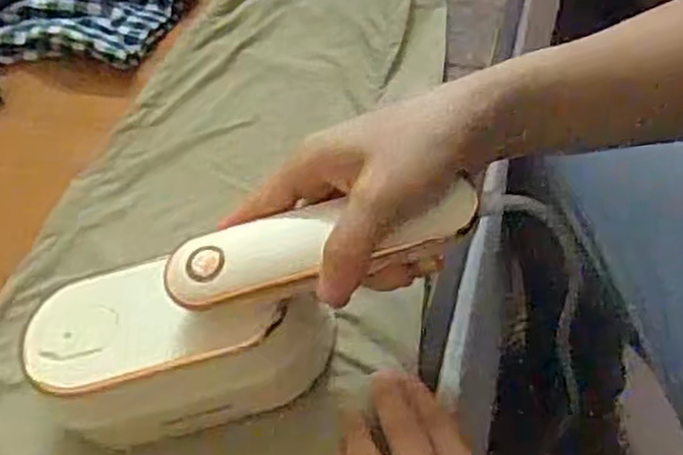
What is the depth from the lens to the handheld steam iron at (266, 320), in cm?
38.3
